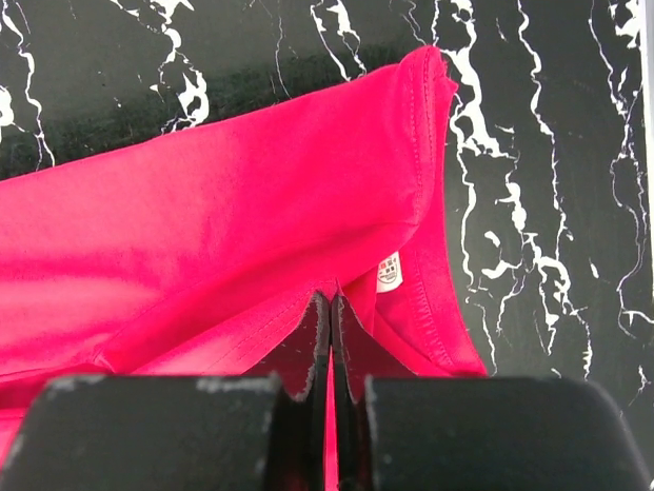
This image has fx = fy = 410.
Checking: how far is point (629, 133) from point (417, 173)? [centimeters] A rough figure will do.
Around 13 cm.
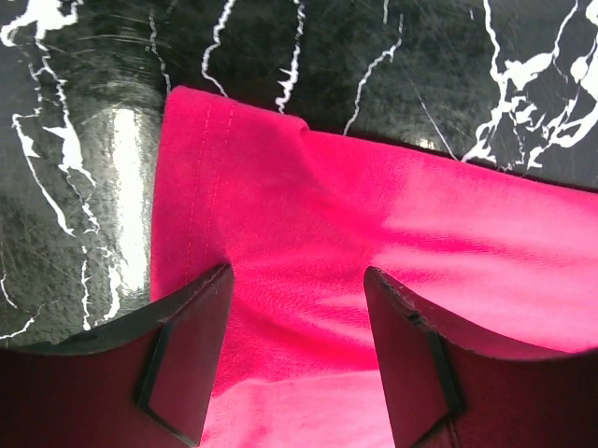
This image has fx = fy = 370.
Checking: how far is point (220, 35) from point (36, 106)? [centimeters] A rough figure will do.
Around 6 cm.
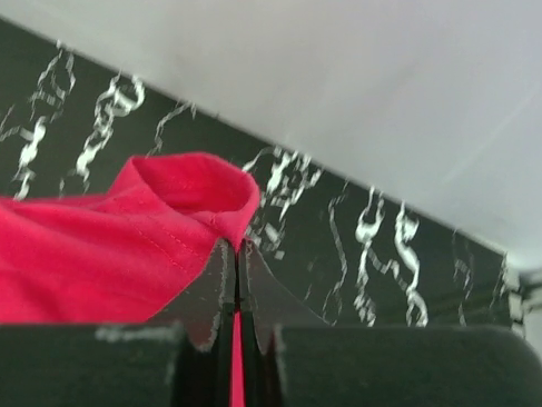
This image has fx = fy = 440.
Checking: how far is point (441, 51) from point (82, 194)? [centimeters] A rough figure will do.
Around 23 cm.
